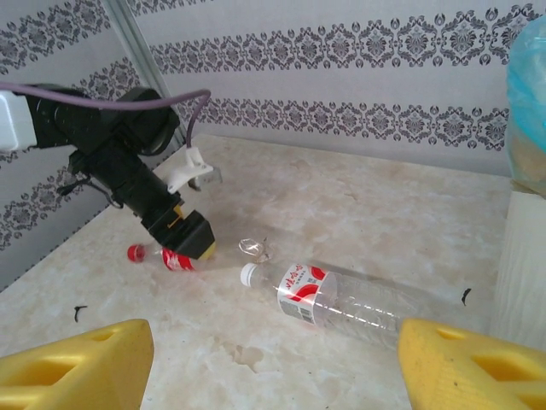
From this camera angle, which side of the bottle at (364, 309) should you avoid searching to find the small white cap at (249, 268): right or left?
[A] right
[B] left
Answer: [A]
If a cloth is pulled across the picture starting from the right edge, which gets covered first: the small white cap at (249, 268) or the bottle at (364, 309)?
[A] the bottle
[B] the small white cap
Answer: [A]
